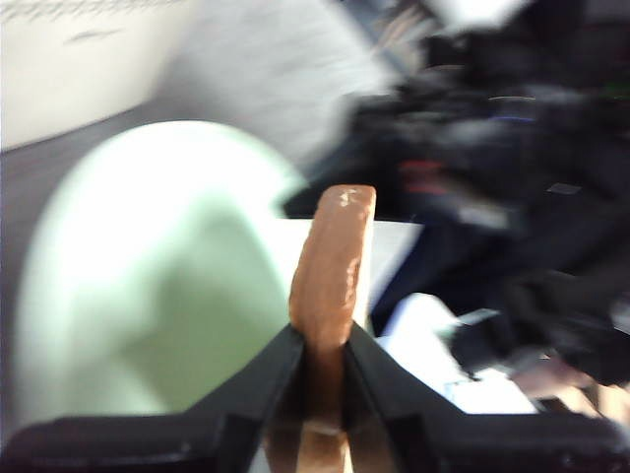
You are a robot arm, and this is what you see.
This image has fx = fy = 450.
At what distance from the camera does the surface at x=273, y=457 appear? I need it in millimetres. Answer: ~86 millimetres
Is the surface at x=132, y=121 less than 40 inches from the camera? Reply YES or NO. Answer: YES
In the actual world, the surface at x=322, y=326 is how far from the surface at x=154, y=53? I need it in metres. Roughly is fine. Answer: ~0.31 metres
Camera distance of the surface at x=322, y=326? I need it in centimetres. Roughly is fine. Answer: ~11 centimetres
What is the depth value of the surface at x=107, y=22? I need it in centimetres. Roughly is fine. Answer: ~27 centimetres
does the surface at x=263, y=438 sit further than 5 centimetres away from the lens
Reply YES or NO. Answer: YES
